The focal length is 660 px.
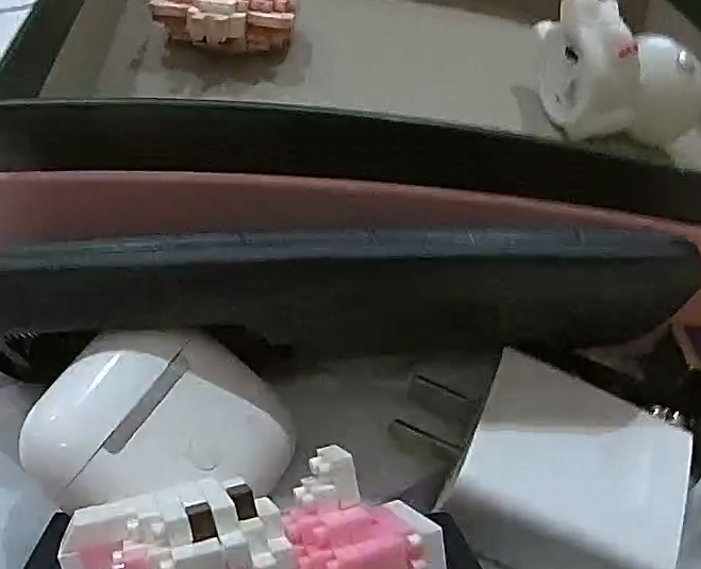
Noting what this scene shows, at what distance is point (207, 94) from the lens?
8.29 inches

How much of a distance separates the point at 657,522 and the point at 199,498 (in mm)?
89

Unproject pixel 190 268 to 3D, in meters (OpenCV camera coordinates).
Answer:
(-0.026, -0.003, 0.106)

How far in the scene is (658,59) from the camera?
0.219m

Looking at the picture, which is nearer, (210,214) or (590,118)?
(210,214)

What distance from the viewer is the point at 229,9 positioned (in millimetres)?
209

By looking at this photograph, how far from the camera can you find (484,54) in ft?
0.912

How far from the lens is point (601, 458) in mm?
122

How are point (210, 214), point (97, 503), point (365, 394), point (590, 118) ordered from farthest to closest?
point (590, 118)
point (365, 394)
point (210, 214)
point (97, 503)

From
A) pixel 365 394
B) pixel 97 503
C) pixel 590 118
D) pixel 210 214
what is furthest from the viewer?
pixel 590 118

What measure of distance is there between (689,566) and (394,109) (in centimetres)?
17.0

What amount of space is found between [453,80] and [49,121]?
184 mm

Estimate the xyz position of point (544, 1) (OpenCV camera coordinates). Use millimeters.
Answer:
(109, -154, 325)

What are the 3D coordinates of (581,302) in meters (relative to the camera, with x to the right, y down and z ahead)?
(0.047, 0.003, 0.126)

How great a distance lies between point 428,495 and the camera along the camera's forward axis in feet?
0.420

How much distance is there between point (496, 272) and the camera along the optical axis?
0.118 metres

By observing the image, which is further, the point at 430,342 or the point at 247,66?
the point at 247,66

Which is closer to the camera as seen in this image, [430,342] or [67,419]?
[67,419]

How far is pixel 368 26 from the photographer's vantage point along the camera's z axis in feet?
0.902

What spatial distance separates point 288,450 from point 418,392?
3.9 cm

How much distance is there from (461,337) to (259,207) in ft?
0.158

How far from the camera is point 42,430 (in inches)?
3.89

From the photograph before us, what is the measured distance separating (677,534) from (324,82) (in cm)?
18.3
